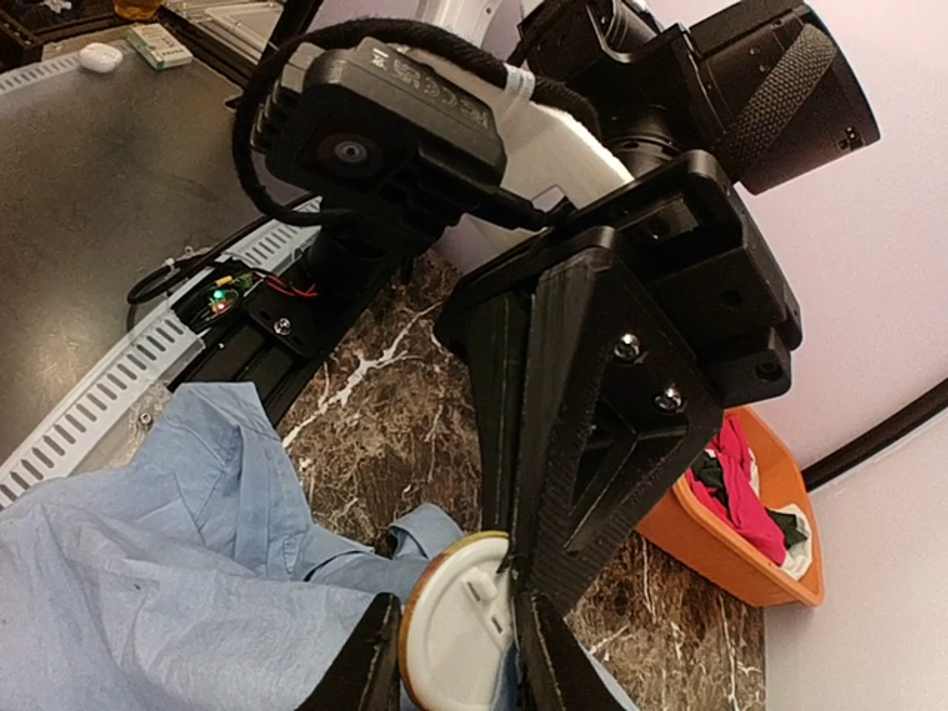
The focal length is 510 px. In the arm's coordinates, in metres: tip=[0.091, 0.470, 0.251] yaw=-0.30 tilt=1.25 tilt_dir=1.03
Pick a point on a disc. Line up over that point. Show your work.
Disc: at (456, 622)
Going straight down, the gripper lands at: (462, 613)
Offset right in the image ≈ -0.004 m
Offset up in the image ≈ -0.002 m
Image right, in the arm's axes = (cos(yaw), sin(yaw)) = (cos(-0.30), sin(-0.30)) = (0.955, -0.296)
Image up, in the arm's axes = (-sin(yaw), cos(yaw)) = (0.296, 0.955)
Move = offset right · image right + offset up · image up = -0.004 · (0.955, -0.296) + (-0.002) · (0.296, 0.955) = (-0.004, -0.001) m
Target = tip + move = (0.091, 0.470) + (-0.004, -0.001) = (0.087, 0.469) m
Distance to move = √((-0.004)² + (-0.001)²) = 0.004 m
Already lined up (within 0.02 m)? 0.004 < 0.02, so yes
